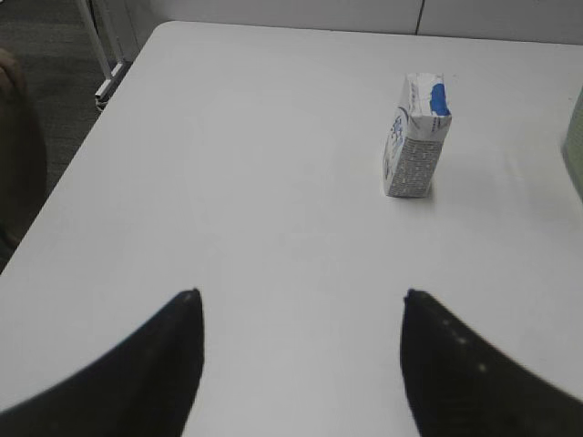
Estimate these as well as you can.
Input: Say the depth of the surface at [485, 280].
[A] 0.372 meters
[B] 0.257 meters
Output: A
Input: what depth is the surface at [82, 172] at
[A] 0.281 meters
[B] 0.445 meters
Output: B
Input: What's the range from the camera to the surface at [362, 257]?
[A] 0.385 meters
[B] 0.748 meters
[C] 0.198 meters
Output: A
